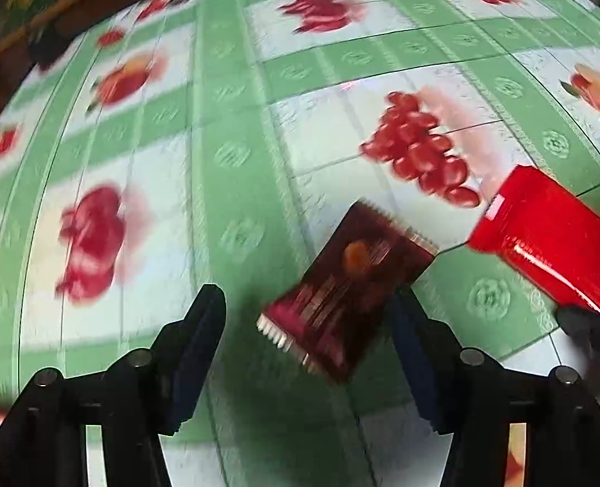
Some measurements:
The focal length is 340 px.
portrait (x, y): Portrait not visible
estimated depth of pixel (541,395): 6.5 cm
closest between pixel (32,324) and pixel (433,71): Pixel (32,324)
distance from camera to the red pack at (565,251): 12.5 cm
